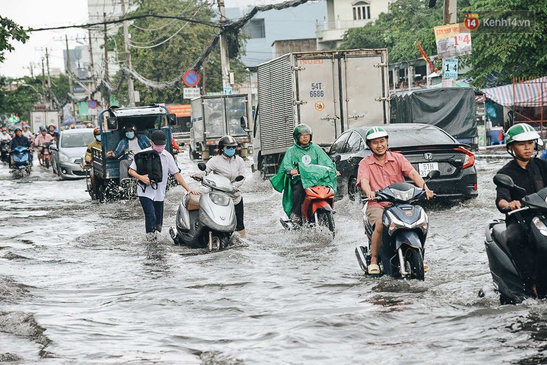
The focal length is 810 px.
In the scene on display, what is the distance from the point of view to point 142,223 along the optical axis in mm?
14094

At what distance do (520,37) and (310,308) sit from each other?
27533 millimetres

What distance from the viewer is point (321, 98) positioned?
705 inches

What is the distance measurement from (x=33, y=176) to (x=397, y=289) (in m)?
23.9

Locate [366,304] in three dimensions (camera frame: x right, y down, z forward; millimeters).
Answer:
(768, 1009, 6672)

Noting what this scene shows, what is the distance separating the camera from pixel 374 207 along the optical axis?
7.44 m

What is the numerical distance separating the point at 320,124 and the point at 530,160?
39.6 feet

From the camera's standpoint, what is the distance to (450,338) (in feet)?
18.1

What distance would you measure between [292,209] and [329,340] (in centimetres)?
495

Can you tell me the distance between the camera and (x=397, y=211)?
22.8 feet

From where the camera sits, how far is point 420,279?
23.0 ft

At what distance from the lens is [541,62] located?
3139 centimetres

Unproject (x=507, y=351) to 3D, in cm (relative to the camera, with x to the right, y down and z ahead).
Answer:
(150, 109, 518)

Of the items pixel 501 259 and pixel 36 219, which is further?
pixel 36 219

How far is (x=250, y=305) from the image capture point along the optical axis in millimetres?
6930

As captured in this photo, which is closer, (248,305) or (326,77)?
(248,305)

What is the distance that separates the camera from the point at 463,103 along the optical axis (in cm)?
2777

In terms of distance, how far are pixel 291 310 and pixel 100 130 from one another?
12.7 meters

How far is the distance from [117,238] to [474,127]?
1861 centimetres

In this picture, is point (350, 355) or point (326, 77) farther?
point (326, 77)

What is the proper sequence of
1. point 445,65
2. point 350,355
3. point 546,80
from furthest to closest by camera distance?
1. point 546,80
2. point 445,65
3. point 350,355

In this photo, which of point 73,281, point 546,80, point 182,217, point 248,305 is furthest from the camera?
point 546,80

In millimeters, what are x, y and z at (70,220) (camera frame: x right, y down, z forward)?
(-3746, 711, 14875)
